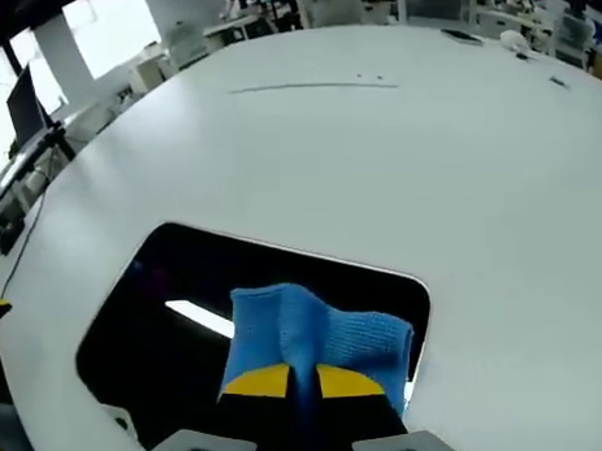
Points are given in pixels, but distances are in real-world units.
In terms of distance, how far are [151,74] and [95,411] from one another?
4.836m

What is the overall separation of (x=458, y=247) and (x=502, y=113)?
237 millimetres

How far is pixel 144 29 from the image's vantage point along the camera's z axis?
11.717 feet

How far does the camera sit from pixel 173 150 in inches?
13.32

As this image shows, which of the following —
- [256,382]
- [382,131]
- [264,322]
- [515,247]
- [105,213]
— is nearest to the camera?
[256,382]

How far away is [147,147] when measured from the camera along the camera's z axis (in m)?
0.378

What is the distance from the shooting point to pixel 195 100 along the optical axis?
0.470 m

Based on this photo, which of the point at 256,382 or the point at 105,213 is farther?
the point at 105,213

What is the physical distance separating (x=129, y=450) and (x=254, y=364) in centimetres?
11.8

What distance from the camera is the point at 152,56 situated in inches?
125.02

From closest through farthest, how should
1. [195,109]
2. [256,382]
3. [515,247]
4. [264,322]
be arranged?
1. [256,382]
2. [264,322]
3. [515,247]
4. [195,109]

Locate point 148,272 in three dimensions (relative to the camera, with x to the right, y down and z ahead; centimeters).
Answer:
(-12.1, 3.6, 19.2)

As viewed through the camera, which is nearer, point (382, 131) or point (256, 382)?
point (256, 382)

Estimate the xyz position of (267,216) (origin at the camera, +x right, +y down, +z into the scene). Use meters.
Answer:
(-0.026, -0.007, 0.209)

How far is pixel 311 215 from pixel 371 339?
114 millimetres

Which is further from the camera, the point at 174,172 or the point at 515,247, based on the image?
the point at 174,172

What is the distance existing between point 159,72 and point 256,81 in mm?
4478

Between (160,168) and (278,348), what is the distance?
0.290 meters

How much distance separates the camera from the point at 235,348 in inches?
4.72

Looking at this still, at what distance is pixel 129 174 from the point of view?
1.085 ft

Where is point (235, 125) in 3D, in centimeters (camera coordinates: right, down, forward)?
(-8.4, -13.2, 33.5)

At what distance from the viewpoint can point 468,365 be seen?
10.9 centimetres

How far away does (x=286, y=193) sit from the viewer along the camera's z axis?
8.77 inches
